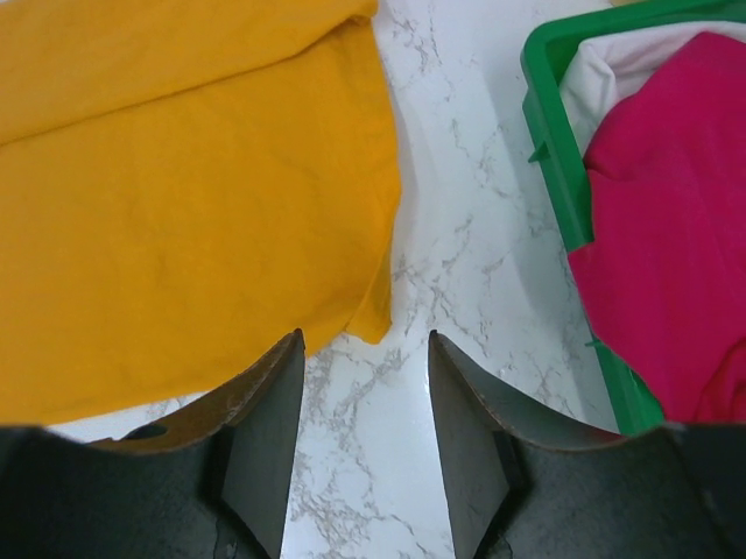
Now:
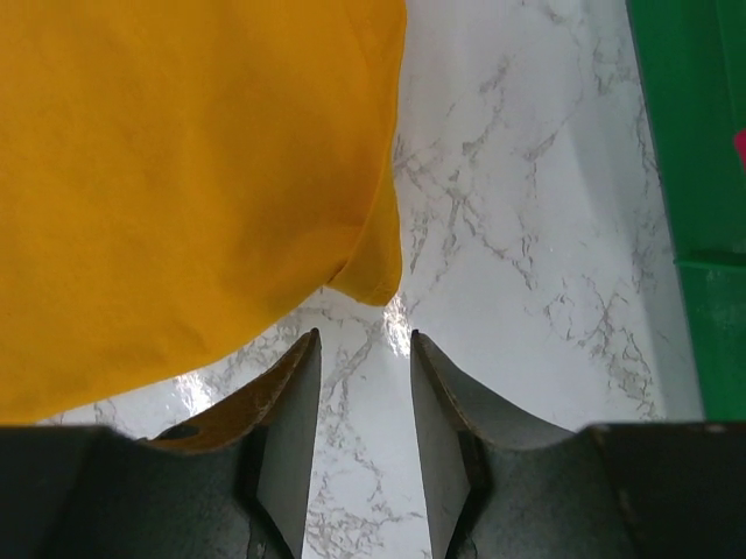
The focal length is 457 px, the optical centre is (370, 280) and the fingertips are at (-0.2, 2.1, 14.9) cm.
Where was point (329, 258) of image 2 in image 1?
[346, 310]
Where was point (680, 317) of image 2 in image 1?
[604, 391]
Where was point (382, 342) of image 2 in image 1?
[383, 380]
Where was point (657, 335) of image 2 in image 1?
[586, 403]
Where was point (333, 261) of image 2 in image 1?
[349, 311]
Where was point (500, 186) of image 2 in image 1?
[466, 288]
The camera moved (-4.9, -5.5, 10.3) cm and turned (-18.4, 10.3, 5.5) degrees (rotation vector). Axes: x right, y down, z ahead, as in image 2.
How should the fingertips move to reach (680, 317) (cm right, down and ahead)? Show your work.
Same point in image 1: (604, 391)
Lens distortion: small
With the camera's turn undone = (604, 391) rotated by (18.4, -10.3, -5.5) degrees = (507, 222)
Disparity in x = 507 - 680 = -173 px
Pixels from centre = 507 - 370 = 137 px
Depth = (focal length * move right - pixels from centre * move ahead) / disparity = (457 * (-4.9) - 137 * 10.3) / (-173) = (-2239.3 - 1411.1) / (-173) = -3650.4 / (-173) = 21.1 cm
Right of the camera ≈ 14.5 cm
Down from the camera ≈ 1.7 cm
Offset = (right, down, depth) - fingertips = (14.5, 1.7, 21.1) - (-0.2, 2.1, 14.9) = (14.7, -0.4, 6.2) cm
Would the fingertips close on that exact spot? no
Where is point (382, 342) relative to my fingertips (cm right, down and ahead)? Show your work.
Same point in image 1: (383, 380)
Lens distortion: small
With the camera's turn undone = (383, 380) rotated by (18.4, -10.3, -5.5) degrees = (303, 234)
Disparity in y = 234 - 342 = -108 px
Pixels from centre = 234 - 280 = -46 px
Depth = (focal length * move down - pixels from centre * move ahead) / disparity = (457 * (-5.5) - (-46) * 10.3) / (-108) = (-2513.5 - (-473.8)) / (-108) = -2039.7 / (-108) = 18.9 cm
Right of the camera = (x - centre x) * depth / focal length = (382 - 370) * 18.9 / 457 = 0.5 cm
Down from the camera = (y - centre y) * depth / focal length = (342 - 280) * 18.9 / 457 = 2.6 cm
Offset = (right, down, depth) - fingertips = (0.5, 2.6, 18.9) - (-0.2, 2.1, 14.9) = (0.7, 0.5, 4.0) cm
Would the fingertips close on that exact spot? no
